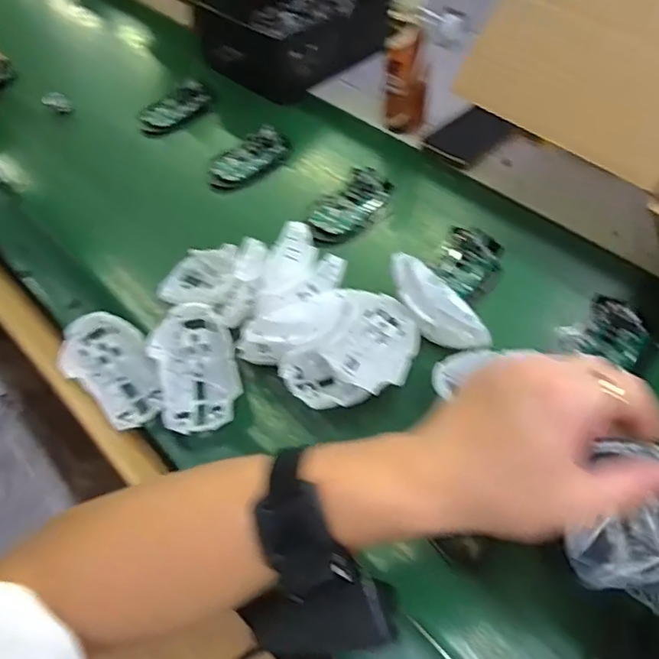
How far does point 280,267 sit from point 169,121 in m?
0.40

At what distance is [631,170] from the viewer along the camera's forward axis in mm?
421

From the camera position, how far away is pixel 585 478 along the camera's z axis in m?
0.27

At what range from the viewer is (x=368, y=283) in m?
0.60

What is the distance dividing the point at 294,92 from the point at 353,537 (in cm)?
68.3

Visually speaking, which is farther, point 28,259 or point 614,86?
point 28,259

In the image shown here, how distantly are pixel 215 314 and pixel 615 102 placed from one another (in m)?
0.36

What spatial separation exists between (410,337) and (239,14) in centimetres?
66.8

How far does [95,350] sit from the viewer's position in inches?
19.96

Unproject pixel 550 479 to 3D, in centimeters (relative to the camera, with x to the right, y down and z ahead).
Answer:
(10.2, 6.9, 26.0)

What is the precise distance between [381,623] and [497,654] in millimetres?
152

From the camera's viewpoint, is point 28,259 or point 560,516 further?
point 28,259

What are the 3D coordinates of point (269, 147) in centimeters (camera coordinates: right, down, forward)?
(-7.5, -22.8, 70.6)

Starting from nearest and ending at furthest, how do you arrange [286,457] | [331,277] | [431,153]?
1. [286,457]
2. [331,277]
3. [431,153]

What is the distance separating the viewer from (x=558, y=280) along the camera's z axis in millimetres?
718

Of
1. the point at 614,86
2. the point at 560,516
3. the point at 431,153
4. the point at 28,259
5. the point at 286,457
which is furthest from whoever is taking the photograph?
the point at 431,153

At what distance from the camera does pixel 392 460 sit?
0.936ft

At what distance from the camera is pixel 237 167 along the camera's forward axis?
0.68 metres

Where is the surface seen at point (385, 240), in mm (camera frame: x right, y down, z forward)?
(59, -94, 597)

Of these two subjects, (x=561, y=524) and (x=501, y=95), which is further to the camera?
(x=501, y=95)

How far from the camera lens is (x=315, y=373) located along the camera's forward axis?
1.583 feet

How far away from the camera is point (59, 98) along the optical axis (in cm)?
78.3

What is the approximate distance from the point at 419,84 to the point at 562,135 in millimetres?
281
